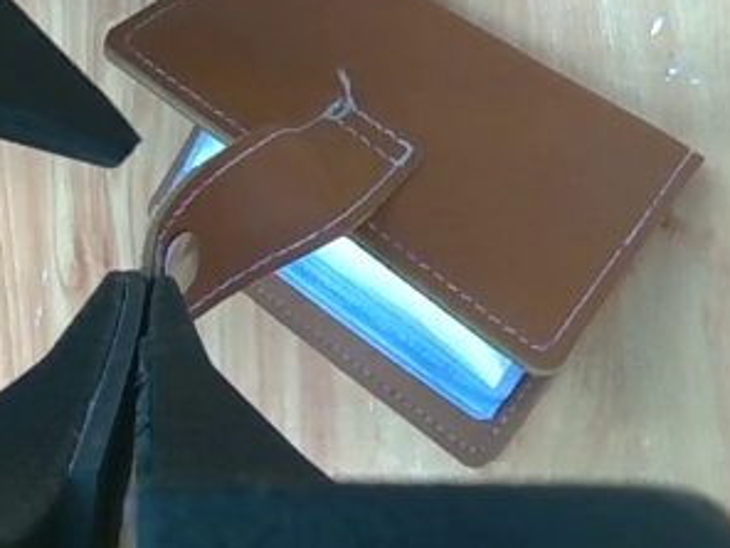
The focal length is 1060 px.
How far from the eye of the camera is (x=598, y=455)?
9.64 inches

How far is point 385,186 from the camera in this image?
7.60 inches

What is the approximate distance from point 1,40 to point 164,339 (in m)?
0.12

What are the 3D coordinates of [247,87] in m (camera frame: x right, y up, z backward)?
(-0.023, 0.036, -0.203)

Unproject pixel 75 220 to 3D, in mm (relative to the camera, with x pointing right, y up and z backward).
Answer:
(-80, 14, -285)

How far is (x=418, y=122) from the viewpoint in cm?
21.0

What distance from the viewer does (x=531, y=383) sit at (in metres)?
0.25

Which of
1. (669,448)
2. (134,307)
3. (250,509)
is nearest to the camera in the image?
(250,509)

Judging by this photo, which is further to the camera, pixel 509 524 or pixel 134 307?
pixel 134 307

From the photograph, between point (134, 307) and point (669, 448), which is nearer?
point (134, 307)

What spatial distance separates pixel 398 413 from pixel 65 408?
0.17 meters

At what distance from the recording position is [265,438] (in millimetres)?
90

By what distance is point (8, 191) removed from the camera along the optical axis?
292 millimetres

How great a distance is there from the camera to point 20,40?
0.21 metres

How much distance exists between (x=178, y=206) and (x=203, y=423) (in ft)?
0.21

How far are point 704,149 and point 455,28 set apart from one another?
0.190 ft

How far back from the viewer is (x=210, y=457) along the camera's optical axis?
8.4cm

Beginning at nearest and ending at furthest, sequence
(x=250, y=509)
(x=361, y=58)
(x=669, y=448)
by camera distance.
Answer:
1. (x=250, y=509)
2. (x=361, y=58)
3. (x=669, y=448)

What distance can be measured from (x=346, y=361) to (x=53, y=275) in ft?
0.29

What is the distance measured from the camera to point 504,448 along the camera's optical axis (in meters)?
0.25

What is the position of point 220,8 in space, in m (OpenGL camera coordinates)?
(-0.030, 0.055, -0.214)

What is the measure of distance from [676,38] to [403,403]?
0.330 feet
